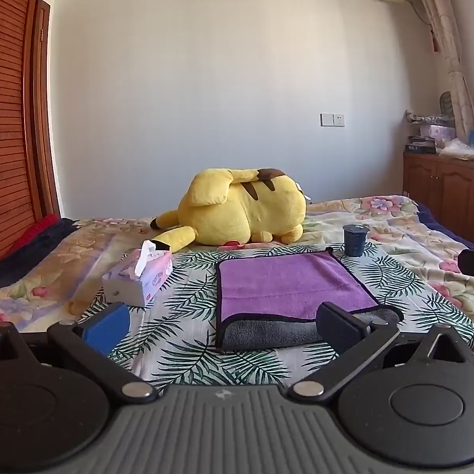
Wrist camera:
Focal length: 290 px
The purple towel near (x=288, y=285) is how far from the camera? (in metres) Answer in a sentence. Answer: Measured from the camera, the purple towel near (x=288, y=285) is 0.545 m away.
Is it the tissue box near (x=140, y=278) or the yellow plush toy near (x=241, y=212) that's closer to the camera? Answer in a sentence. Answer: For the tissue box near (x=140, y=278) versus the yellow plush toy near (x=241, y=212), closer to the camera is the tissue box.
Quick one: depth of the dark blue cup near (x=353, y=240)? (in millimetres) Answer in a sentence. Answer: From where the picture was taken, the dark blue cup near (x=353, y=240) is about 652 mm away.
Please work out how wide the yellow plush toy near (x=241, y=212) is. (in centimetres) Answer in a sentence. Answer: To fit around the yellow plush toy near (x=241, y=212), the fingers should spread 22.5 cm.
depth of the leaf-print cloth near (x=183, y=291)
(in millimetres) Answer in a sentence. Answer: From the lens, the leaf-print cloth near (x=183, y=291) is about 555 mm away.
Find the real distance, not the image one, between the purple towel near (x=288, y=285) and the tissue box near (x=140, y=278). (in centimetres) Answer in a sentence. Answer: distance from the purple towel near (x=288, y=285) to the tissue box near (x=140, y=278) is roughly 27.5 cm
